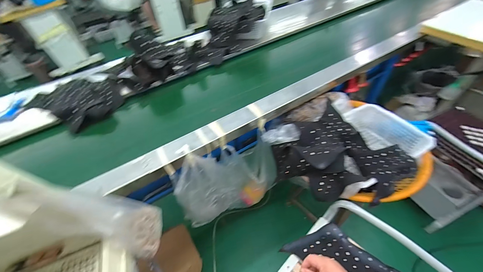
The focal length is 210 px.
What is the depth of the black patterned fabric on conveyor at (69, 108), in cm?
99.9
